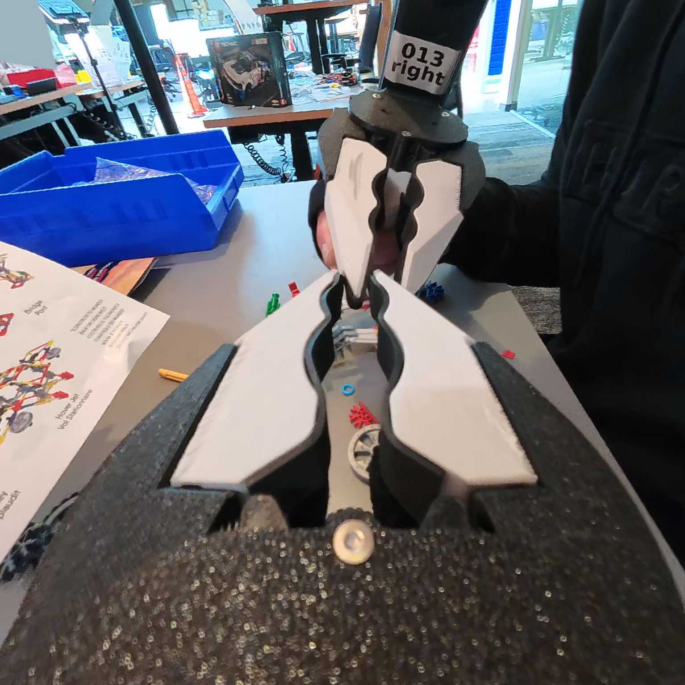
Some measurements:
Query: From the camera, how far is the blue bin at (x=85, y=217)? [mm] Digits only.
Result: 428
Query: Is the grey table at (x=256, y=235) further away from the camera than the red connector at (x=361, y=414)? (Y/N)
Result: Y
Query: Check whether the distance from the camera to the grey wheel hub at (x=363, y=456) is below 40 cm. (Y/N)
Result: Y
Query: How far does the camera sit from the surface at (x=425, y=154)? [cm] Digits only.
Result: 19.0
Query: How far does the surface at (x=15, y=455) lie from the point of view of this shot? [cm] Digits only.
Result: 15.7
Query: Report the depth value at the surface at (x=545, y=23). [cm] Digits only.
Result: 342.0
